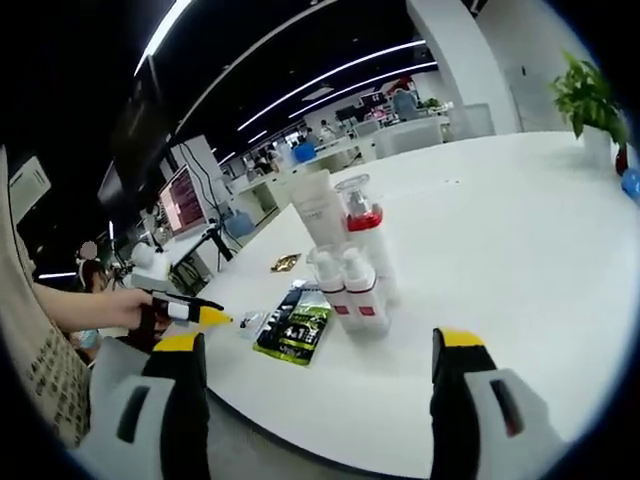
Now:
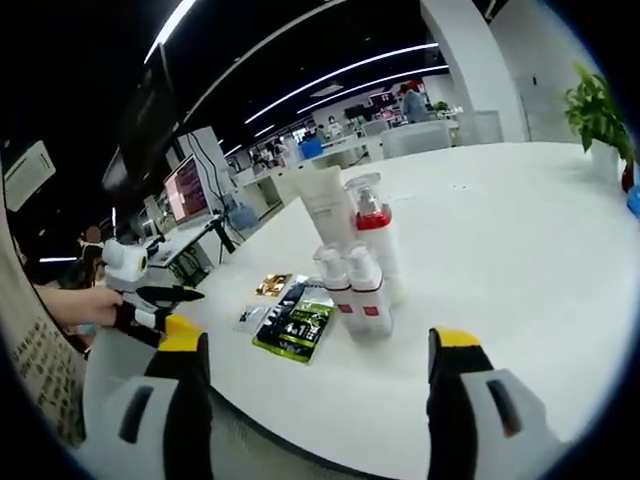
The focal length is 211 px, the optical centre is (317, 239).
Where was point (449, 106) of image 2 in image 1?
[440, 102]
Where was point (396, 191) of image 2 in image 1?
[388, 190]
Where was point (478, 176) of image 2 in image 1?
[471, 170]
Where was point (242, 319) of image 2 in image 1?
[242, 325]
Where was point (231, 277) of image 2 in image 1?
[230, 284]
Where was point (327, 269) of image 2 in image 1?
[320, 271]
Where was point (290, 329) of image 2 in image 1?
[289, 333]
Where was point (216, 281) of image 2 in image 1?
[215, 289]
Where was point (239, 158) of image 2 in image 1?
[233, 165]
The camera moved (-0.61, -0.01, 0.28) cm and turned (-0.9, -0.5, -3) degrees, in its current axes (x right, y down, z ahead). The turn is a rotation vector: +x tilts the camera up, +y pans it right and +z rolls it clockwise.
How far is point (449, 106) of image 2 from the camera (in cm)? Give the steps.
In image 1: (440, 102)
Lens distortion: too large to triangulate
Depth ≈ 368.2 cm
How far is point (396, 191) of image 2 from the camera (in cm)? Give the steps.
In image 1: (388, 190)
Lens distortion: small
Without the rotation = (388, 190) rotated by (0.9, 0.5, 3) degrees = (393, 190)
Disparity in x = 393 - 396 = -3 px, too small to triangulate
Depth ≈ 58.7 cm
